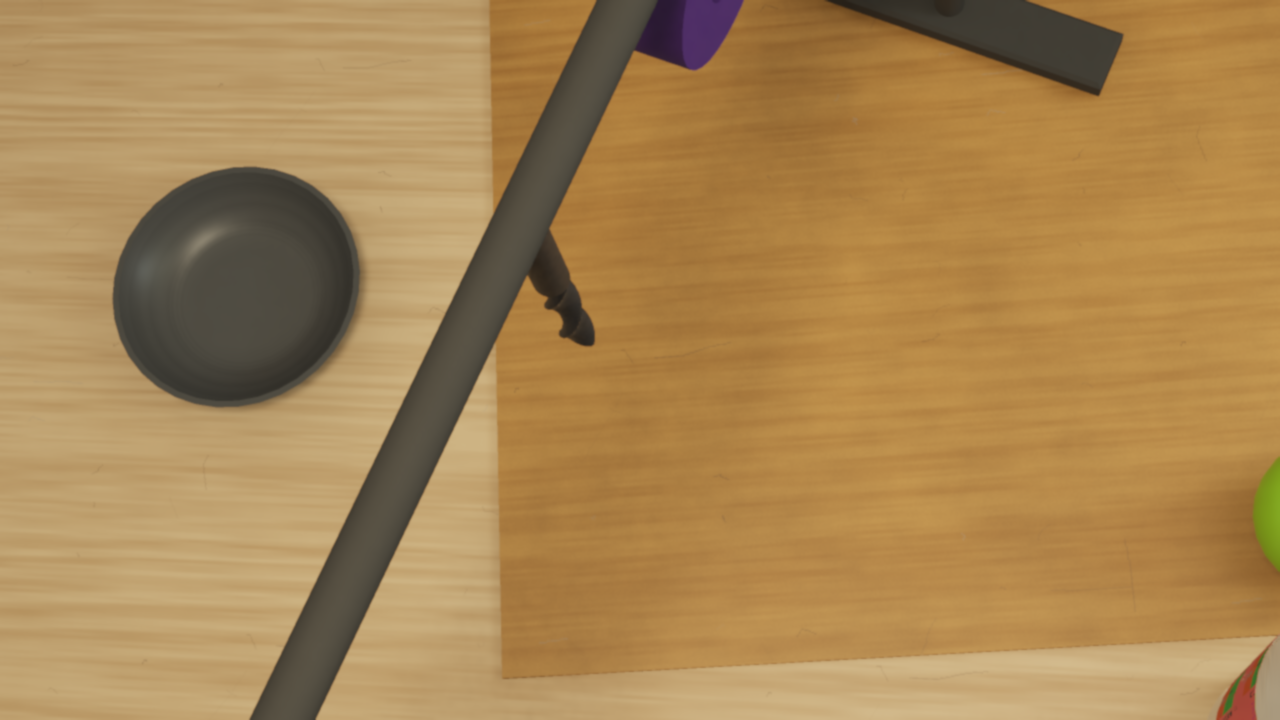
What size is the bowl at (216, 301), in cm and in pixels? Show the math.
Actual size ≈ 11.8 cm
Edge pixels: (136, 366), (335, 207)
Apparent size = √((335 - 136)² + (366 - 207)²) = 255 px
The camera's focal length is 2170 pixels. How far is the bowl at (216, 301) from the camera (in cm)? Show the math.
Distance from the camera = focal length · actual size / apparent size = 2170 · 11.8 / 255 = 100.4 cm
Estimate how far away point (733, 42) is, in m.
1.036
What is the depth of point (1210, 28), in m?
1.010
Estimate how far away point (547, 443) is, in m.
0.990
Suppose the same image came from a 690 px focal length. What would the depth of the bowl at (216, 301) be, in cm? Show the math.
Distance from the camera = focal length · actual size / apparent size = 690 · 11.8 / 255 = 31.9 cm
